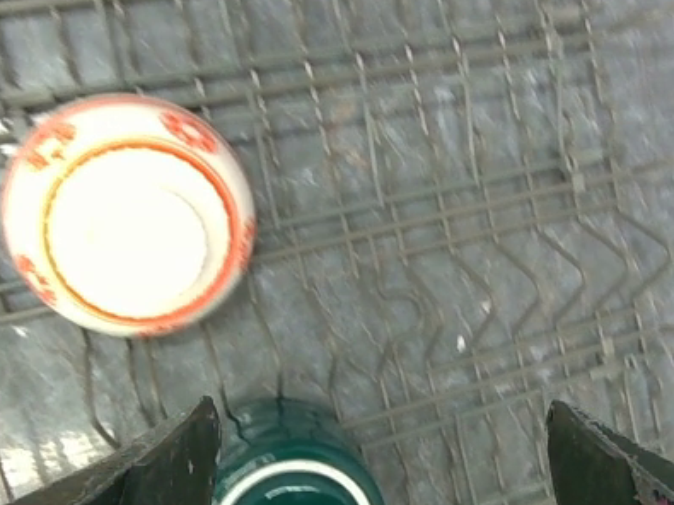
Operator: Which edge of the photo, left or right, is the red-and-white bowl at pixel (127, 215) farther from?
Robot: right
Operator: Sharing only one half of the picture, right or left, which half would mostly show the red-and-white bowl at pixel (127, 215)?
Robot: left
